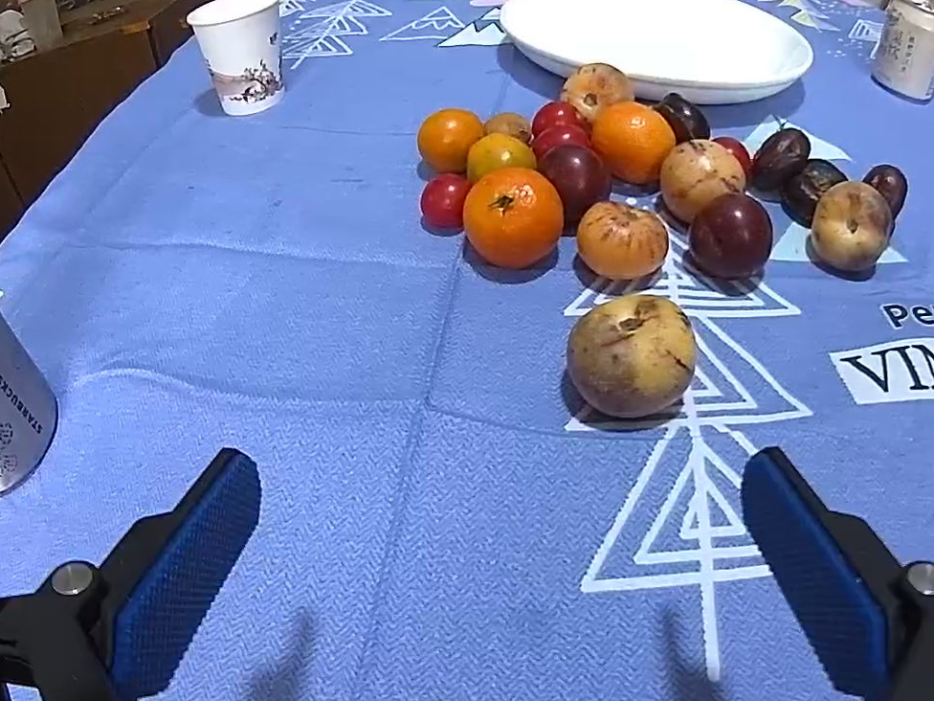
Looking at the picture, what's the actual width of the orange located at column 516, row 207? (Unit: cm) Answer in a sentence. The width across the orange located at column 516, row 207 works out to 4.4 centimetres.
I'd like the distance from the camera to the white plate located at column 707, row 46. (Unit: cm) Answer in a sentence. Along the camera's viewing axis, the white plate located at column 707, row 46 is 46.5 centimetres out.
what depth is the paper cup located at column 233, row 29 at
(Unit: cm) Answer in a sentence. The paper cup located at column 233, row 29 appears at a camera distance of 35.9 centimetres.
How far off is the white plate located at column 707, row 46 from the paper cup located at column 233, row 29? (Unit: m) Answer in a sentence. distance from the paper cup located at column 233, row 29 to the white plate located at column 707, row 46 is roughly 0.387 metres
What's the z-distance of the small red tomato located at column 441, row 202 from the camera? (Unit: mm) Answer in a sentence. The camera is separated from the small red tomato located at column 441, row 202 by 287 millimetres.
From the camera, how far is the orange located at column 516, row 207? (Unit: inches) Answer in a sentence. In this image, the depth of the orange located at column 516, row 207 is roughly 10.0 inches.
